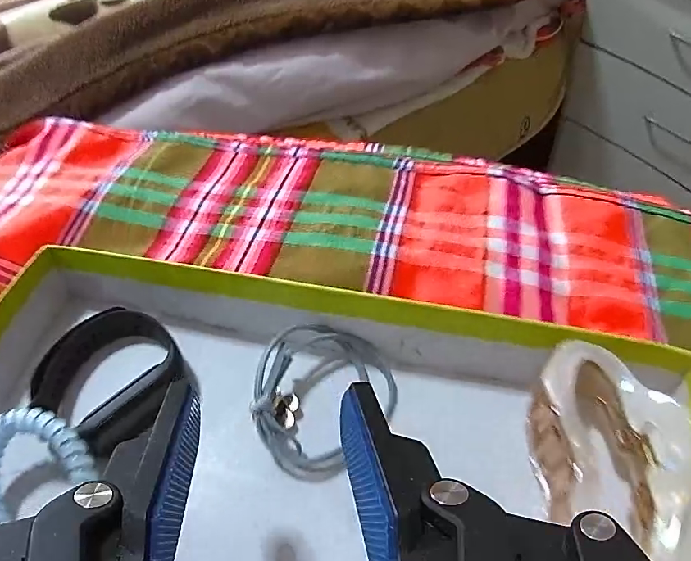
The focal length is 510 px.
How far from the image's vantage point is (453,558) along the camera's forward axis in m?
0.070

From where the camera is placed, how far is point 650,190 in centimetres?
70.2

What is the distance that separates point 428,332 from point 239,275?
72 millimetres

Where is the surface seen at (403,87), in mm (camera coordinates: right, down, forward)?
(68, -209, 521)

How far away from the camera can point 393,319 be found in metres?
0.180

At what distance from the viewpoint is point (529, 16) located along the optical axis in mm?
631

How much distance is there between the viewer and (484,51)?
575 millimetres

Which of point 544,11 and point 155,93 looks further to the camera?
point 544,11

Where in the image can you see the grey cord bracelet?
(311, 403)

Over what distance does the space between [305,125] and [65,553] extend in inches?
18.97

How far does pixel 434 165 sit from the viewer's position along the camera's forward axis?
0.899 ft

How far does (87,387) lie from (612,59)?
31.25 inches

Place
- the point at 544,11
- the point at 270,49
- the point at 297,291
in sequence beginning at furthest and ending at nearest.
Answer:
the point at 544,11 > the point at 270,49 > the point at 297,291

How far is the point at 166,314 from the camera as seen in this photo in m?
0.199

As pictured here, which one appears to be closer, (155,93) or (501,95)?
(155,93)

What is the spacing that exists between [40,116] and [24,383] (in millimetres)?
306

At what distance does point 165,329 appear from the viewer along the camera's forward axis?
0.183 meters

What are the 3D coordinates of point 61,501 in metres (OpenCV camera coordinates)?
(-0.045, 0.037, 0.067)
